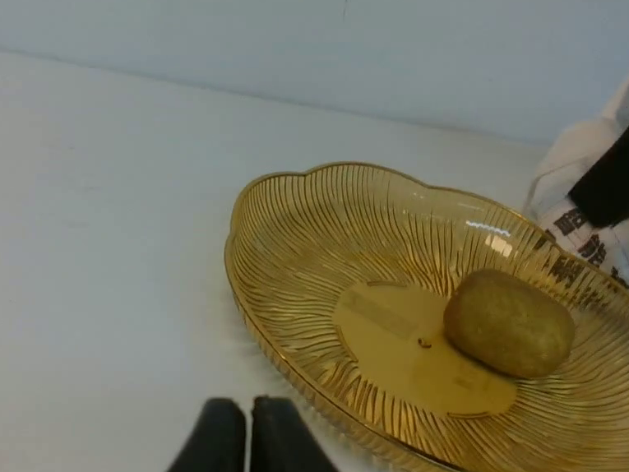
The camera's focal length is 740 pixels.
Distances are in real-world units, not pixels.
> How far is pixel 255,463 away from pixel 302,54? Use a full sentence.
The real-world distance between pixel 255,463 and pixel 302,54 is approximately 21.9 in.
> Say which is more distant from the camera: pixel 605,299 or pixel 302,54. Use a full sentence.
Looking at pixel 605,299 and pixel 302,54, the one further back is pixel 302,54.
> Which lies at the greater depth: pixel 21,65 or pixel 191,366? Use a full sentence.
Checking pixel 21,65 against pixel 191,366, the farther from the camera turns out to be pixel 21,65.
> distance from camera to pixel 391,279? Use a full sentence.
The camera is separated from pixel 391,279 by 18.1 in.
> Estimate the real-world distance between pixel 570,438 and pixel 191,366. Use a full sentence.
Pixel 570,438 and pixel 191,366 are 7.8 in apart.
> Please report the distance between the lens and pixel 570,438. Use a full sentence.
Pixel 570,438 has a depth from the camera of 15.4 in.
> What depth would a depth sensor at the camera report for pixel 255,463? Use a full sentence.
Pixel 255,463 is at a depth of 3.9 in.
